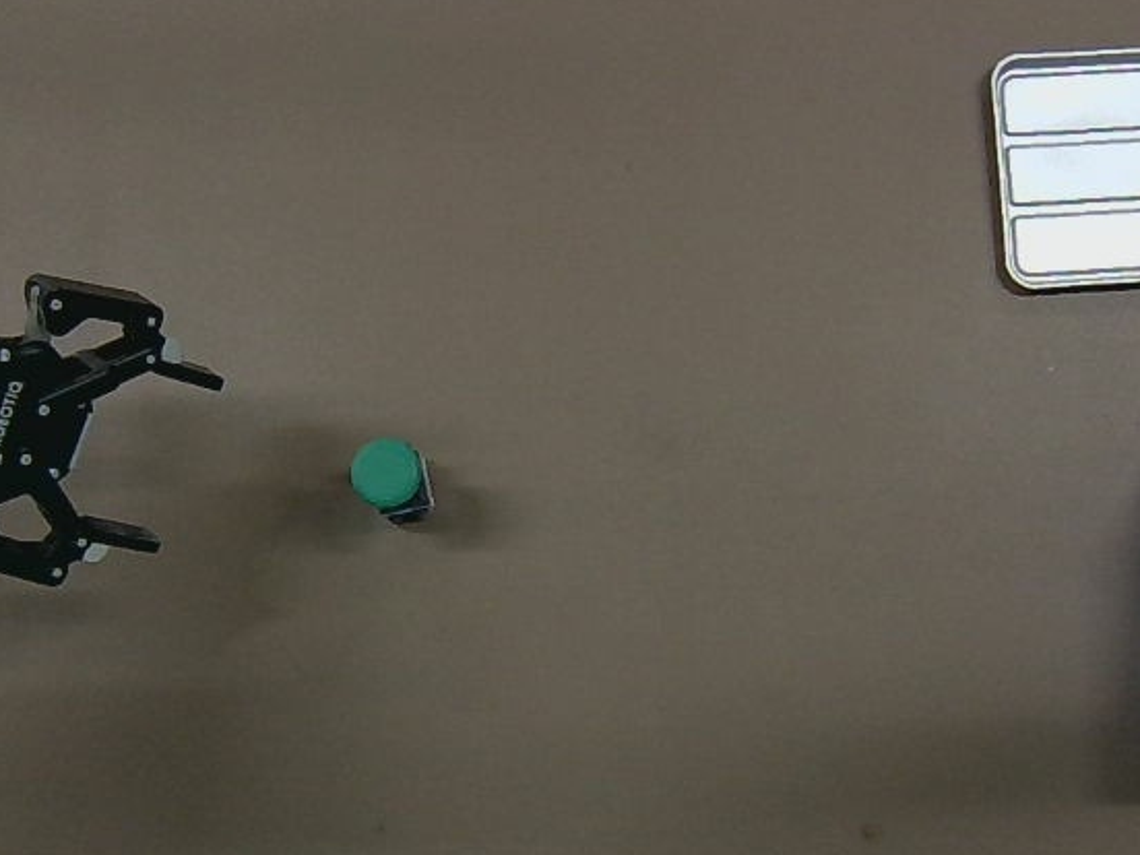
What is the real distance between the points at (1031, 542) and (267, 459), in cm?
46.2
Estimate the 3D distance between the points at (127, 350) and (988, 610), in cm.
50.8
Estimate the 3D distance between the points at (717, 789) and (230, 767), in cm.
29.0
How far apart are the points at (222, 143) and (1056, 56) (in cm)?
52.1
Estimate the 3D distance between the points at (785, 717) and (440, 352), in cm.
30.2
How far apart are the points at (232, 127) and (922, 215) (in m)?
0.43
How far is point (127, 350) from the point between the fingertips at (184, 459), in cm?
6.7
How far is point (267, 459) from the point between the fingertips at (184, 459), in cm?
10.8
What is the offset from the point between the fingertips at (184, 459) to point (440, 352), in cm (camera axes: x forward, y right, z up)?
11.2, 12.1, 7.0
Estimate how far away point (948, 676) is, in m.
0.84
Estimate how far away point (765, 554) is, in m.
0.85
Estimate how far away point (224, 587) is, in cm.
84.6
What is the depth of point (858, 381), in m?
0.86
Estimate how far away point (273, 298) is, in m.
0.87
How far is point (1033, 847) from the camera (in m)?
0.84
